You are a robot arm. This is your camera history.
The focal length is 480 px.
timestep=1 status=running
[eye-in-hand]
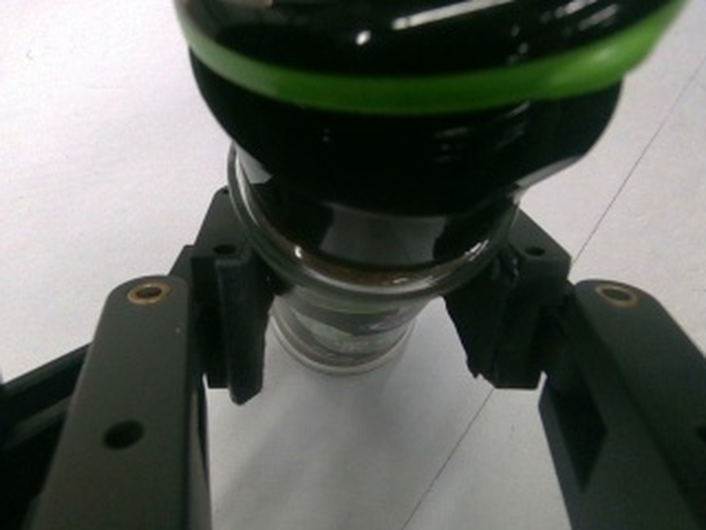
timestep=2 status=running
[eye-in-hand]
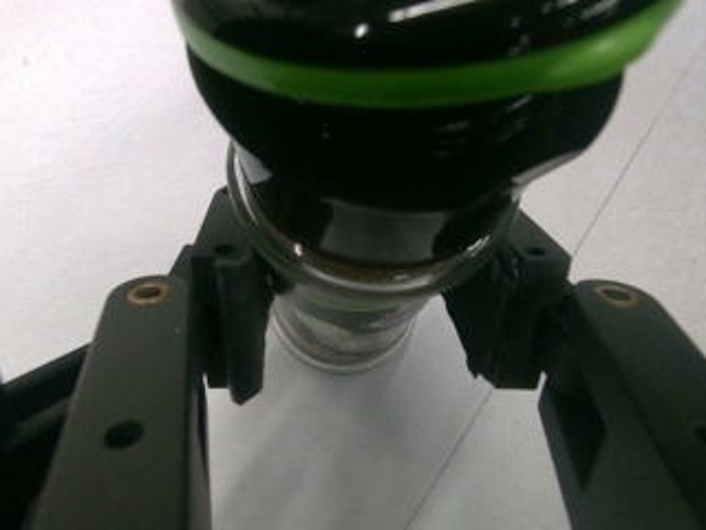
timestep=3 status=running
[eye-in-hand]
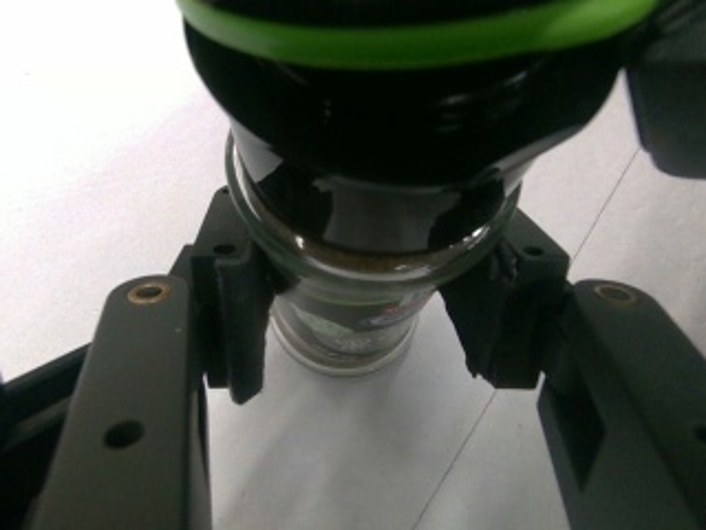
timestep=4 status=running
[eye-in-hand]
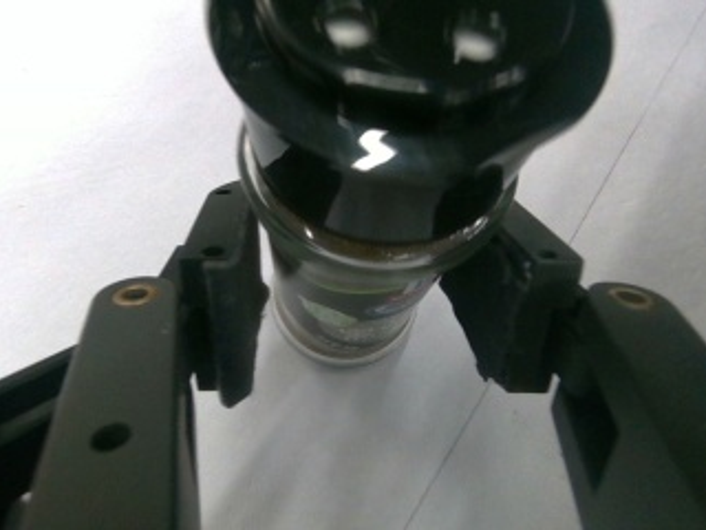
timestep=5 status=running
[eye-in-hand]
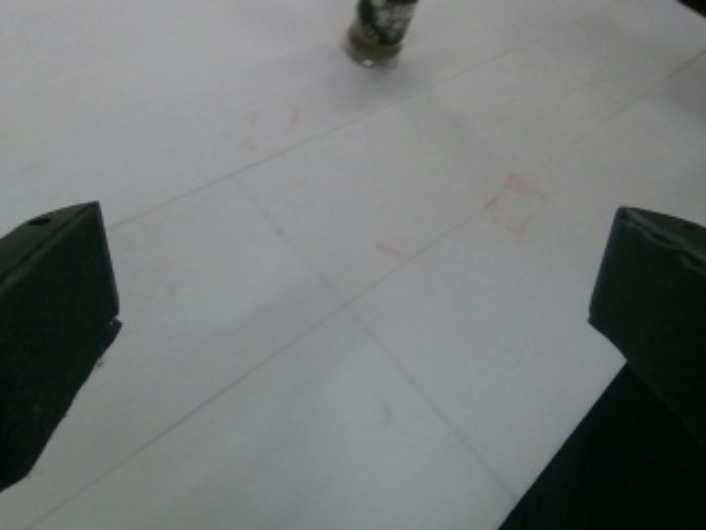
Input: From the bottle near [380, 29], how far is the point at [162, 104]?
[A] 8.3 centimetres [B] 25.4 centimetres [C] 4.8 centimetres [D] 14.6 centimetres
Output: D
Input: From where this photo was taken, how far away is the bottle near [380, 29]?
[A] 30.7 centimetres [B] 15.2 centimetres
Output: A
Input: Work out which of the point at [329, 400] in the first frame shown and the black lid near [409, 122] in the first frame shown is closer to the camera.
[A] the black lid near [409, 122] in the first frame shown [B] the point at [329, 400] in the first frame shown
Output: A
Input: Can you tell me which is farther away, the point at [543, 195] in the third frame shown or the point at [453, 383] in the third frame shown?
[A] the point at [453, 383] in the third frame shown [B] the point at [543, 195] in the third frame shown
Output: B
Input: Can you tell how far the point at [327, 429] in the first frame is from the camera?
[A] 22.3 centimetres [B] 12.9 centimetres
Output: B
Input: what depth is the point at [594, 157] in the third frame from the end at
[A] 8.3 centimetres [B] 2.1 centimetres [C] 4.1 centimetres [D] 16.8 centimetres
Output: D
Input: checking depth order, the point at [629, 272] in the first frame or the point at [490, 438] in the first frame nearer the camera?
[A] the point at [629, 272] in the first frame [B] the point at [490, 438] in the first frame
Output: B
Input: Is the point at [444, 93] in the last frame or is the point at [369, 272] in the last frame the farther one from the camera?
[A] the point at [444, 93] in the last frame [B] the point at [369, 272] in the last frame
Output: A
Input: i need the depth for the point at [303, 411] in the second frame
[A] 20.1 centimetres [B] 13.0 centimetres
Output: B
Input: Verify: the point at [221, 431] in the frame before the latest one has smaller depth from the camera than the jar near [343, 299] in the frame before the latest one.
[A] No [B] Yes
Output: A
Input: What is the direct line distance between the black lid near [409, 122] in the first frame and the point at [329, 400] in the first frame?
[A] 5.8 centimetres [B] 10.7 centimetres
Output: B
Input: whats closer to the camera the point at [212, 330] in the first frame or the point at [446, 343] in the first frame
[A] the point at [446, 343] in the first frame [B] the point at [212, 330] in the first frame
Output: B
